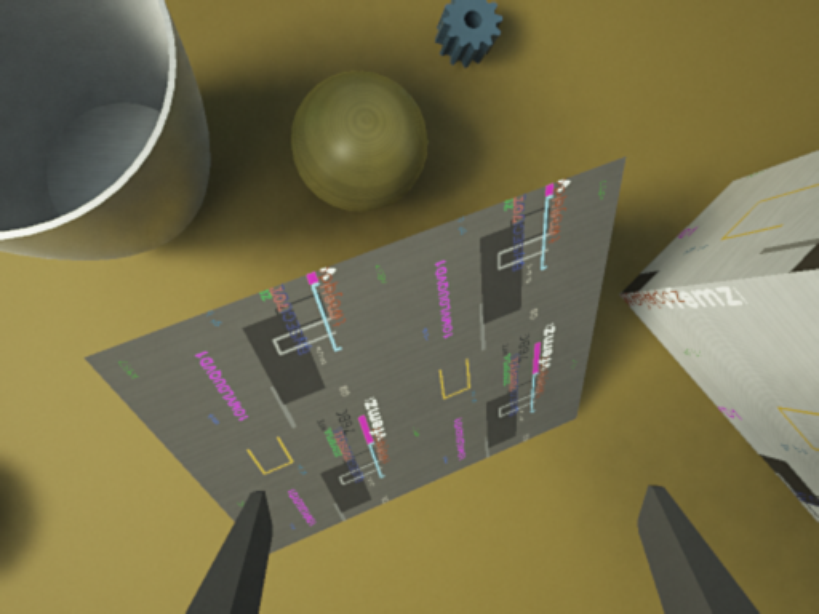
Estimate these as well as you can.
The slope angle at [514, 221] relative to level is 50°.
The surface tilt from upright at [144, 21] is 3°.
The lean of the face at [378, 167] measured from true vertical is 53°.
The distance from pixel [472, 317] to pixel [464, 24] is 0.15 meters.
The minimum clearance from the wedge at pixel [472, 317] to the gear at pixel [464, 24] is 0.08 meters.
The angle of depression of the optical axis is 81°.
